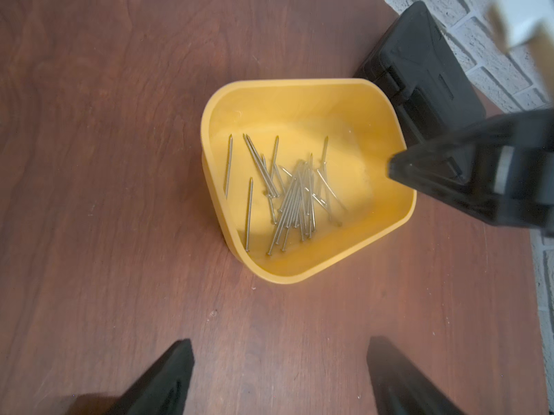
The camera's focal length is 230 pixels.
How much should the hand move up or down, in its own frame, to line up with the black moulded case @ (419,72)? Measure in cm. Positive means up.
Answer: +10.8
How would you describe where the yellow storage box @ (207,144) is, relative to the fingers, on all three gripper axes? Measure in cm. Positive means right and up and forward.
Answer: (-5.8, +5.2, +12.3)
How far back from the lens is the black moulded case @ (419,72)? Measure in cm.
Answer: 33.0
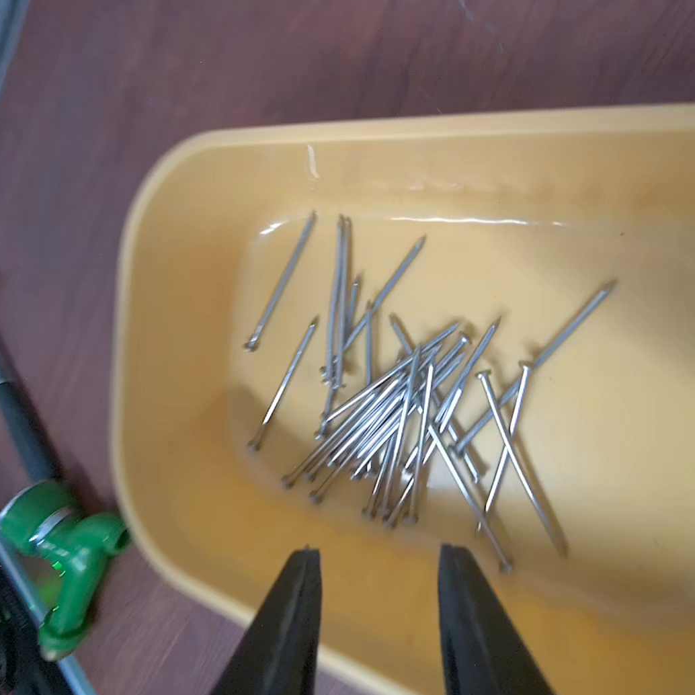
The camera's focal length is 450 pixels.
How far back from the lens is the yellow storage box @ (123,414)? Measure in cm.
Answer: 18.8
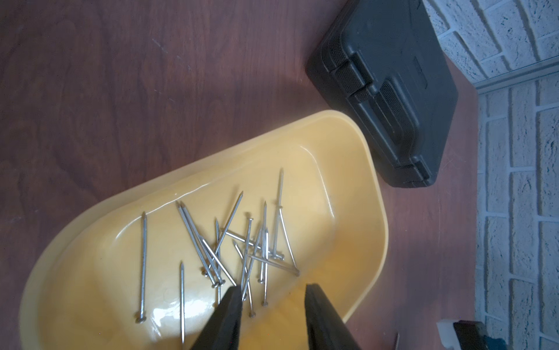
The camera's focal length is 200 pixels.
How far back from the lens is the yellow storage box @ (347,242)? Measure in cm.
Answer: 22.6
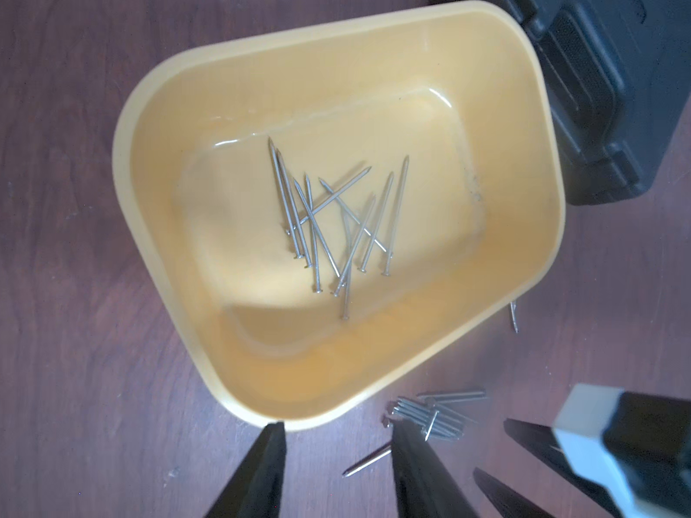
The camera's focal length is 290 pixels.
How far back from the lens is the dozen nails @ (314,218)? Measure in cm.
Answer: 19.8
